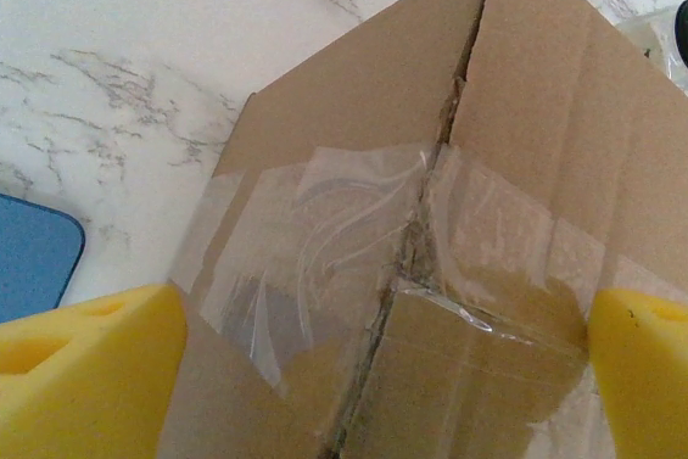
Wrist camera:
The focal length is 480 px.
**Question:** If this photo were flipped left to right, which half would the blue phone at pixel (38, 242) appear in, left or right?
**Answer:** right

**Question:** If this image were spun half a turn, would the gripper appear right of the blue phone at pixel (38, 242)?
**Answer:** no

